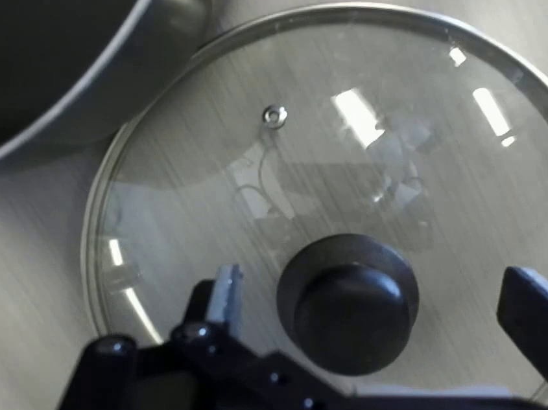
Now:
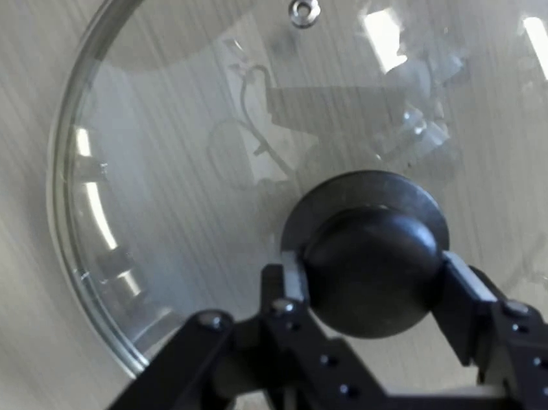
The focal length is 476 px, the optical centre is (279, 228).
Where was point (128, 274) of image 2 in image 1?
hidden
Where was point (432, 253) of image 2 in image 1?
moved
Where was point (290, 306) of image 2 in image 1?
on the gripper
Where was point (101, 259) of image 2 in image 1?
hidden
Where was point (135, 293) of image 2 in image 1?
hidden
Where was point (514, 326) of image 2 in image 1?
on the gripper
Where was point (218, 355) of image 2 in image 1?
on the gripper
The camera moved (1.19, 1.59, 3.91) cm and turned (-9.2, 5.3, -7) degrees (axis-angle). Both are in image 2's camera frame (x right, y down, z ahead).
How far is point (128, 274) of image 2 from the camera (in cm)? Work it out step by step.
Same point in image 1: hidden, so can't triangulate
Estimated depth ≈ 21.8 cm
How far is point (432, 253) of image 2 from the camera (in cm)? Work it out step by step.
Same point in image 1: it moved, so can't triangulate
Estimated depth ≈ 14.8 cm
